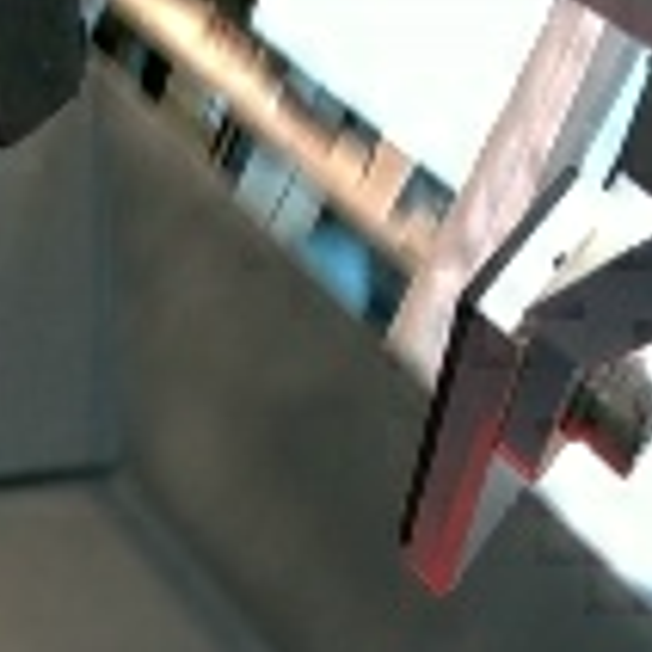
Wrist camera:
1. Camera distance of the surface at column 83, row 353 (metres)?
0.588m
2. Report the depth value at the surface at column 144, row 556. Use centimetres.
54.8cm
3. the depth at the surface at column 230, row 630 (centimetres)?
54.6cm
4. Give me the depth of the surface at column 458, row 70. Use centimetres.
251.3cm
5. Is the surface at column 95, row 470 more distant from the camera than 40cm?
Yes
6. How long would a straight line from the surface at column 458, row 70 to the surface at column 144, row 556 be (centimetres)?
208.8cm
